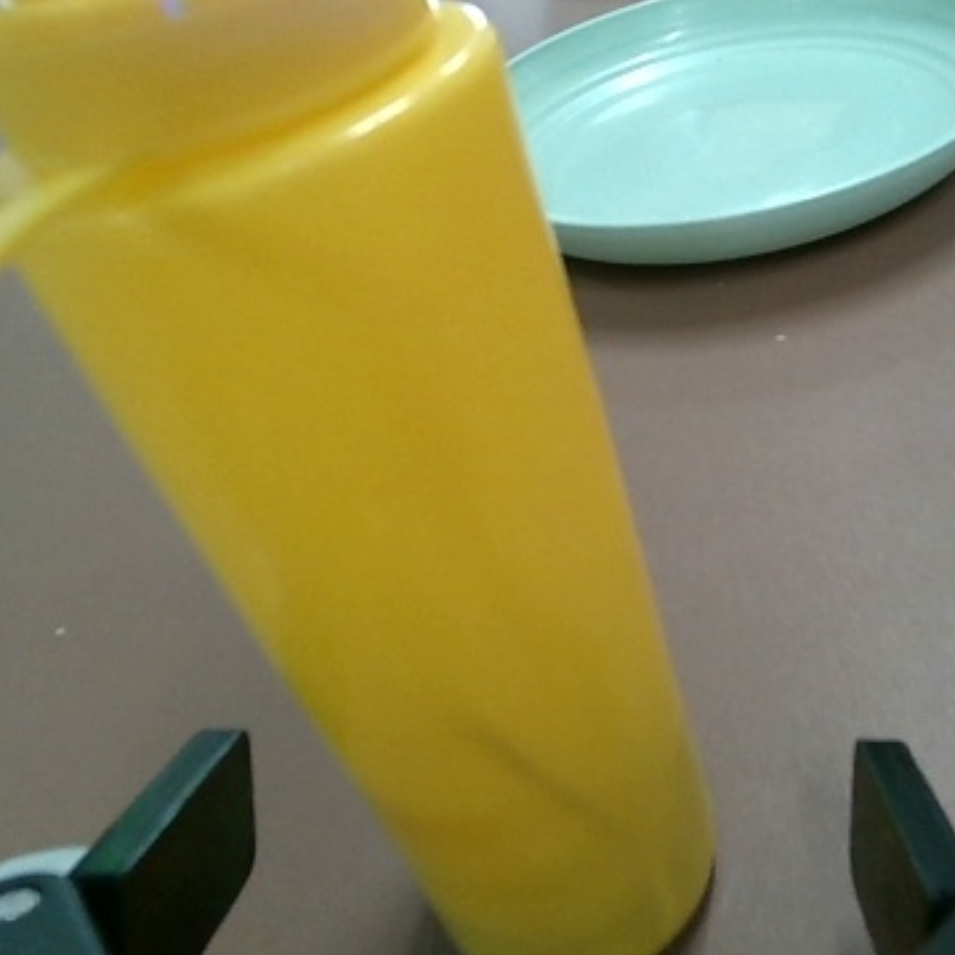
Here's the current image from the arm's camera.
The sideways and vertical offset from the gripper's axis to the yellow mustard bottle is 1.7 cm to the left and 7.6 cm up.
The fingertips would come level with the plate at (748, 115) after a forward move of 21.8 cm.
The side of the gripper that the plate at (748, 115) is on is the right.
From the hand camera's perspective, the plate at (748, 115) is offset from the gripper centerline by 13.1 cm up.
